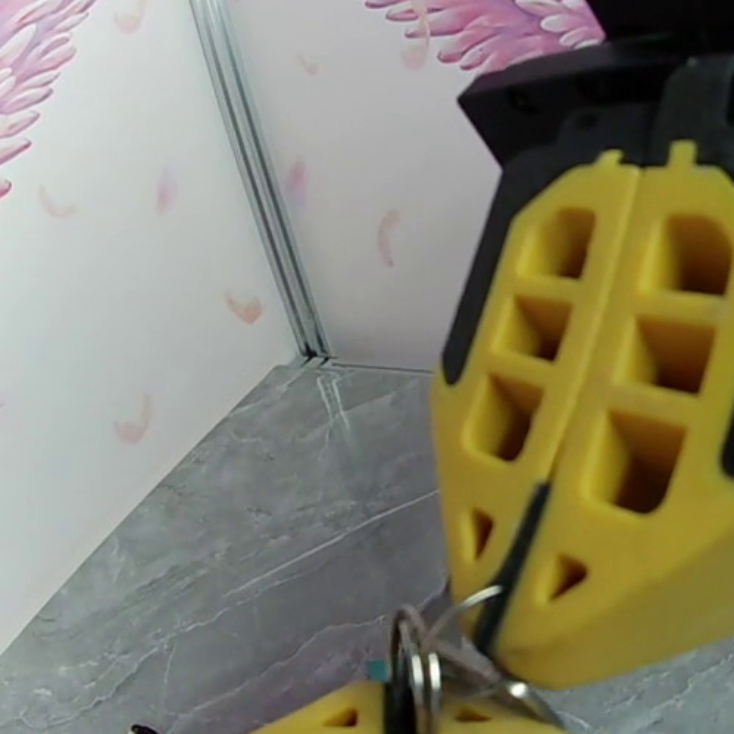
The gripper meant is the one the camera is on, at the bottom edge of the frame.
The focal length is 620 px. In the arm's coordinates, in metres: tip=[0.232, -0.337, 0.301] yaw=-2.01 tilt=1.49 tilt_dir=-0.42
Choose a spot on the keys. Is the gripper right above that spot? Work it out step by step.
Keys: pixel (425, 681)
Going straight down, the gripper lands: below the picture
Error right in the picture ≈ 0.003 m
Error up in the picture ≈ -0.007 m, ignoring height (the point only appears above the landing spot because of the viewpoint)
Picture right, in the arm's axes = (cos(yaw), sin(yaw)) = (cos(-2.01), sin(-2.01)) = (-0.425, -0.905)
Picture up, in the arm's axes = (-sin(yaw), cos(yaw)) = (0.905, -0.425)
Move = error right * picture right + error up * picture up = 0.003 * (-0.425, -0.905) + (-0.007) * (0.905, -0.425) = (-0.008, 0.000) m
Goal = tip + move = (0.232, -0.337) + (-0.008, 0.000) = (0.224, -0.337) m
Length of the move = sqrt((-0.008)^2 + 0.000^2) = 0.008 m
Lined up (within 0.02 m)? 0.008 < 0.02, so yes
